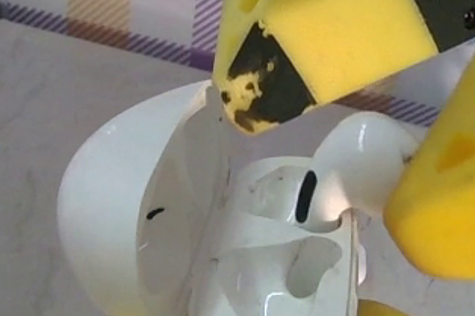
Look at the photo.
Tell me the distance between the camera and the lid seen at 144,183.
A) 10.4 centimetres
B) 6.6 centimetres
B) 6.6 centimetres

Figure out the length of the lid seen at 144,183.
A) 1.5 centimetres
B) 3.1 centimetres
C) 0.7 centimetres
B) 3.1 centimetres

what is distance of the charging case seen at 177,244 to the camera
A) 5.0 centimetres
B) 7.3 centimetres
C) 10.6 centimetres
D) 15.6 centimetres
B) 7.3 centimetres

